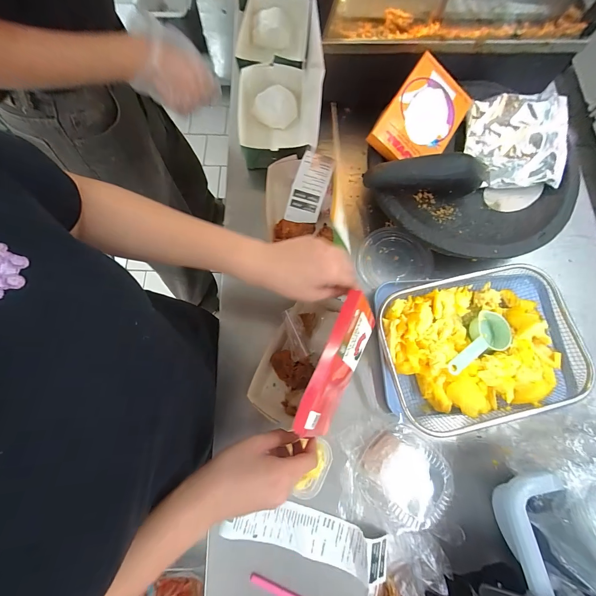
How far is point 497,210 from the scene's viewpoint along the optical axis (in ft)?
1.616

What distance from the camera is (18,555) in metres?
0.200

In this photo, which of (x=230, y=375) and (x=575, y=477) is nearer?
(x=575, y=477)

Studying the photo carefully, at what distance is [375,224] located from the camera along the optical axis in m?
0.528

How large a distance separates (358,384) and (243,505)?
0.915 feet

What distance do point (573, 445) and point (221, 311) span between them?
594 mm

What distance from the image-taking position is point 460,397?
0.425 metres

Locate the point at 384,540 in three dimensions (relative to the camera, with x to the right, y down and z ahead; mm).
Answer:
(120, 338, 396)

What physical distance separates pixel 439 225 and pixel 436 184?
2.54 inches

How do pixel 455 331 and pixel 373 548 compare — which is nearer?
pixel 373 548

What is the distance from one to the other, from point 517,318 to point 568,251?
183 millimetres

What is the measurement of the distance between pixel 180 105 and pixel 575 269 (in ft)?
2.440

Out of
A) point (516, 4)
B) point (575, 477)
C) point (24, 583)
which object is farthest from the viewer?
point (516, 4)

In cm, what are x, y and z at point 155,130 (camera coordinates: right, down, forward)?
(-37.0, -43.5, 73.8)

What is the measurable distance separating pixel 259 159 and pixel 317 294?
31.8 cm

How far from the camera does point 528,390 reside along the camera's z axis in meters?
0.427

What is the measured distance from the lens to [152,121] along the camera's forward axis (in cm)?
71.9

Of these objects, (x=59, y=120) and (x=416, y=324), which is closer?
(x=416, y=324)

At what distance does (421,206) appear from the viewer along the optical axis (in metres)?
0.483

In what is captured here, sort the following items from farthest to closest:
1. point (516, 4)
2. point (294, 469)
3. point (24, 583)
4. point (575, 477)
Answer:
point (516, 4) → point (575, 477) → point (294, 469) → point (24, 583)

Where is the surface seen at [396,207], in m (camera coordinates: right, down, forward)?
(0.157, -0.145, 0.456)

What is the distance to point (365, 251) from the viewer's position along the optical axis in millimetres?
520

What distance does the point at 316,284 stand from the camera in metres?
0.327
